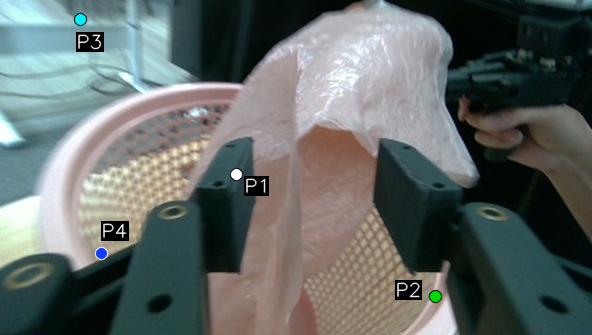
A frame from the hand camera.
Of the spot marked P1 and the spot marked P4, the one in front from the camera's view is the spot marked P1.
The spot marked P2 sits 6.8 in from the camera.
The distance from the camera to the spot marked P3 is 95.3 in.
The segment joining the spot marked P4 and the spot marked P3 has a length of 118.9 in.
